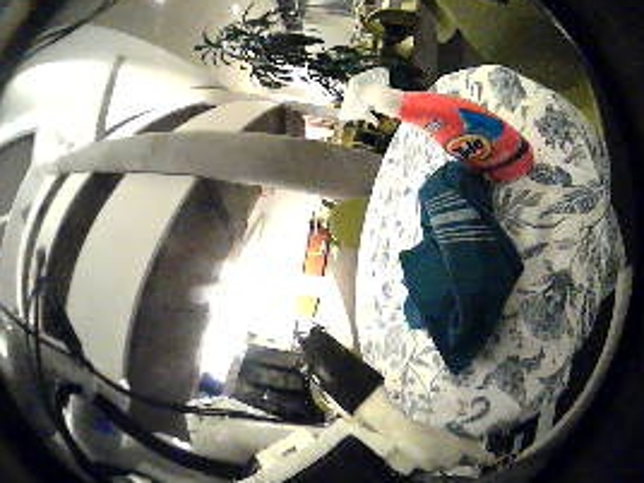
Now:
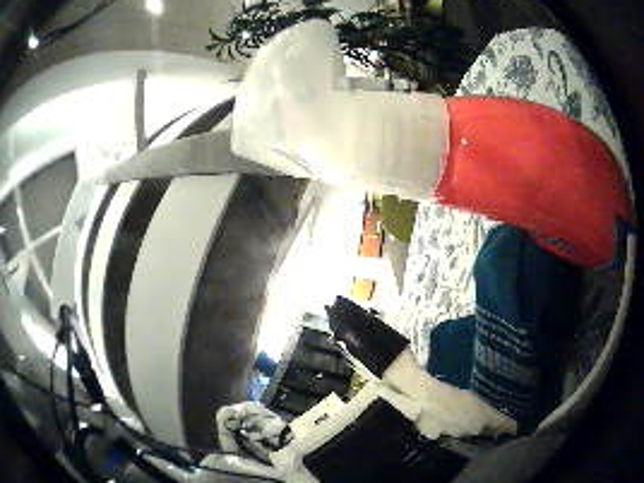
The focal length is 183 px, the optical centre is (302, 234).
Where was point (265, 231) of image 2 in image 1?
[214, 240]
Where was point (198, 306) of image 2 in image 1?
[142, 312]
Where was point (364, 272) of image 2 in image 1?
[308, 289]
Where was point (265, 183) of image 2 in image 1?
[218, 190]
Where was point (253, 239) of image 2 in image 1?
[202, 246]
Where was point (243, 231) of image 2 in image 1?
[193, 237]
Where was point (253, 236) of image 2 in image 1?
[202, 243]
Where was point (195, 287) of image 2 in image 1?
[141, 292]
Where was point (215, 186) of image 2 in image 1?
[168, 187]
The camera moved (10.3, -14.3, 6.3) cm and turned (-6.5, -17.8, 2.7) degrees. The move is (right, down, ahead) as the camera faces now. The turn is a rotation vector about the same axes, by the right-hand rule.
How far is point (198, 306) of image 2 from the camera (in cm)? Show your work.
Same point in image 1: (142, 312)
Lens distortion: too large to triangulate
Estimated depth ~ 177.2 cm
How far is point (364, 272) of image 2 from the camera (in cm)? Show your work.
Same point in image 1: (308, 289)
Lens distortion: small
Corrected for the turn = (308, 289) rotated by (6.5, 17.8, -2.7) degrees = (369, 268)
Disparity in x = 369 - 364 = 5 px, too small to triangulate
Estimated depth ~ 477.9 cm
